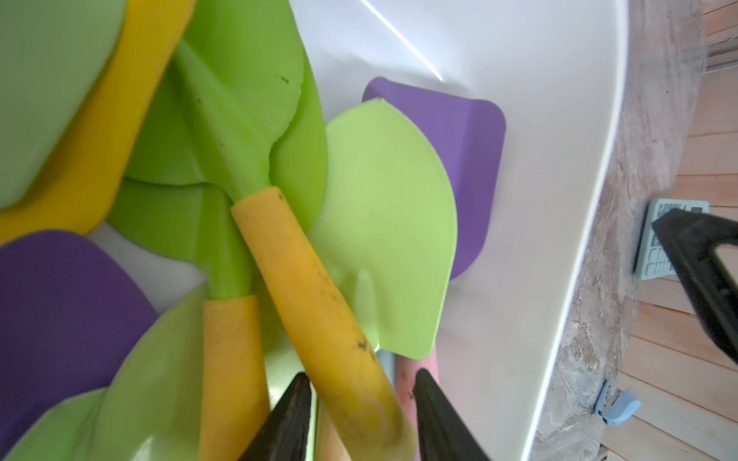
Would you need to slide right to line up with the pink handle @ [406, 365]? Write 1 for yes and 0 for no. -> 1
how far till the fingertips are even with the pink handle @ [406, 365]
I need it in centimeters. Tell me briefly. -> It's 1.6 cm.
